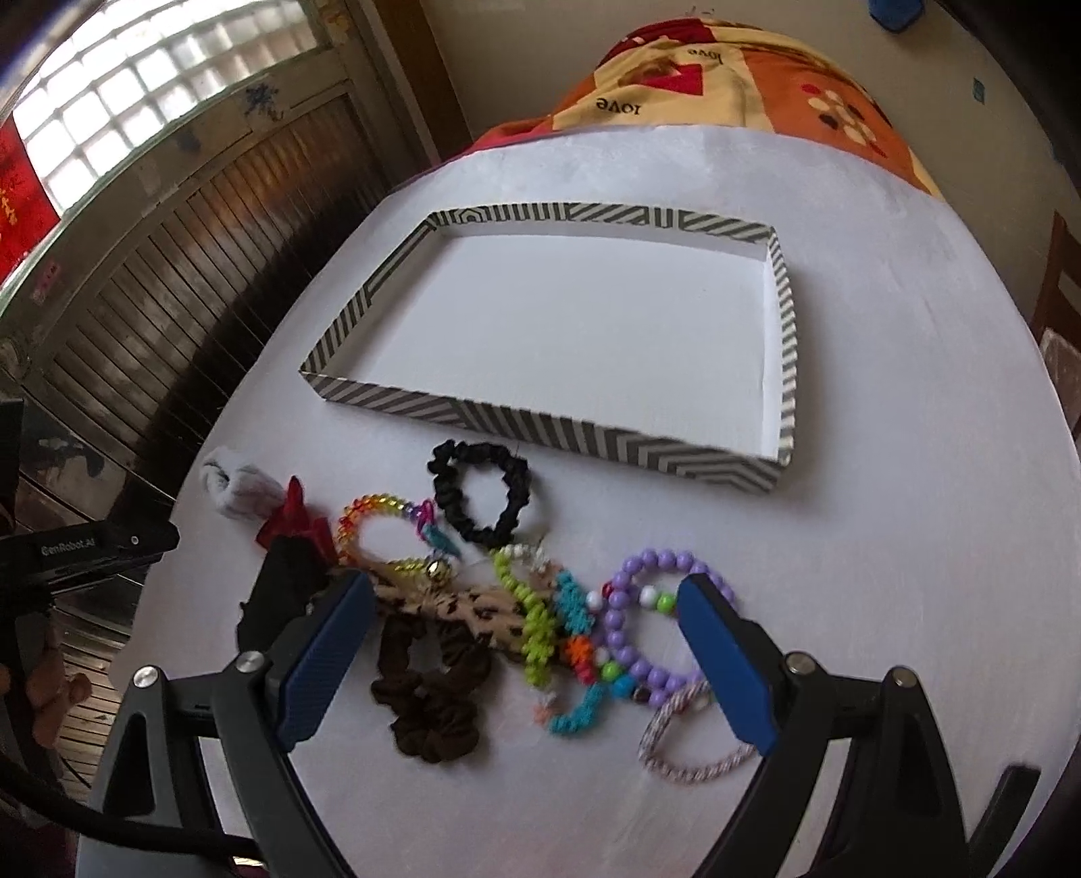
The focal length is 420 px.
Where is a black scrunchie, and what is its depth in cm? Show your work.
Position in the image: (486, 452)
Edge pixels: (458, 532), (493, 443)
Size in pixels = √((493 − 458)² + (532 − 443)²) = 96 px
True size ≈ 5.5 cm
Depth = focal length × true size / size in pixels = 420 × 5.5 / 96 = 24.1 cm
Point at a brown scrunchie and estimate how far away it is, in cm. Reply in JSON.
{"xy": [433, 727], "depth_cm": 16.2}
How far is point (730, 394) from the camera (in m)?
0.228
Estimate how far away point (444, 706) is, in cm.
16.5
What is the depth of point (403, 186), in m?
0.465
